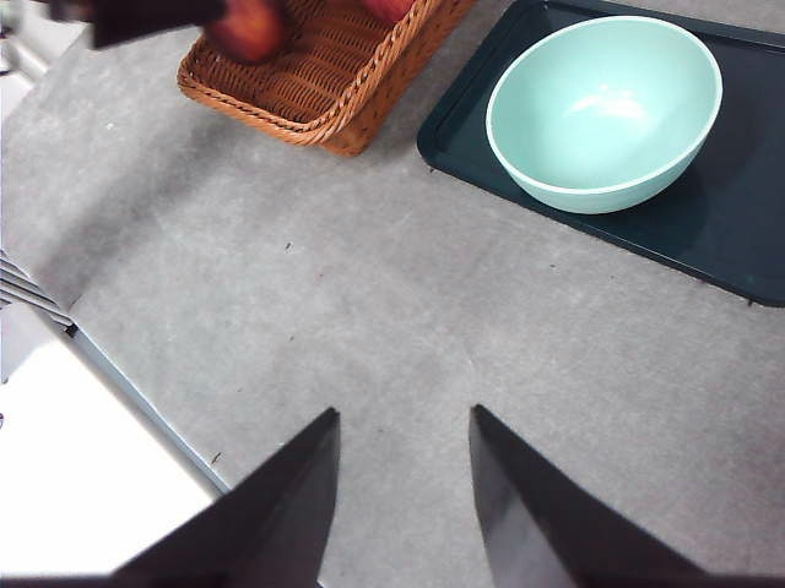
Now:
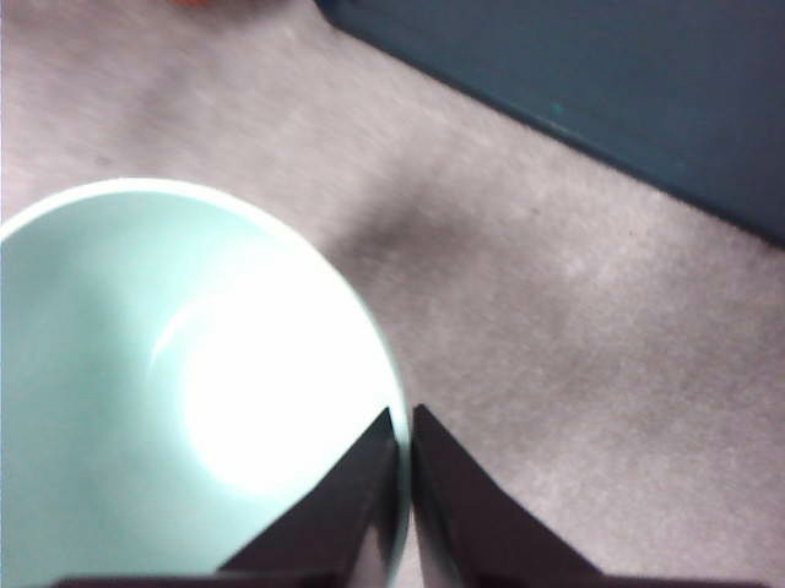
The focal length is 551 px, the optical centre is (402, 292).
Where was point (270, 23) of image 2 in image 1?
[394, 166]
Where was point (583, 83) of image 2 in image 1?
hidden
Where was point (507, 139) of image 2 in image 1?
[533, 224]
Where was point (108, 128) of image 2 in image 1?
[293, 226]
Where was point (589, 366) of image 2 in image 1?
[584, 355]
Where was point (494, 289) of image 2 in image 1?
[524, 311]
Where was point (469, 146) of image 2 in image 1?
[510, 229]
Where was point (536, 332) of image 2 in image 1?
[550, 336]
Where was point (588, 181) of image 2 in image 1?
[583, 246]
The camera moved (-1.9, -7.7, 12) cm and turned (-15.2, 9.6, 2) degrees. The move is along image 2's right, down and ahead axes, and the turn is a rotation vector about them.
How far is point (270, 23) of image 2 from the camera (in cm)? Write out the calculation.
Match in image 1: (394, 166)
Lens distortion: small
Without the rotation = (394, 166) rotated by (15.2, -9.6, -2) degrees = (286, -4)
Disparity in y = -4 - 23 = -27 px
Pixels from centre = -4 - 292 = -296 px
Depth = (focal length * move down - pixels from centre * move ahead) / disparity = (551 * (-7.7) - (-296) * 12) / (-27) = (-4242.7 - (-3552)) / (-27) = -690.7 / (-27) = 25.6 cm
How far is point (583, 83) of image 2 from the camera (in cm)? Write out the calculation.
Match in image 1: hidden, so can't triangulate
Estimated depth ≈ 21.0 cm
